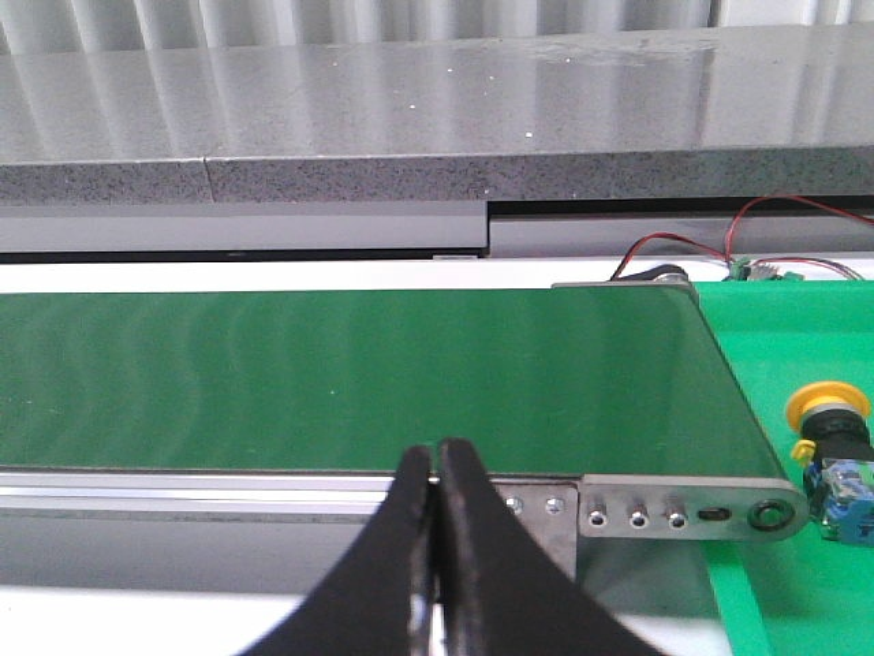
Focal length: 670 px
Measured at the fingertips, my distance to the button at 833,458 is 0.265 m.
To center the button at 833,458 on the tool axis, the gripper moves 0.178 m right and 0.099 m down.
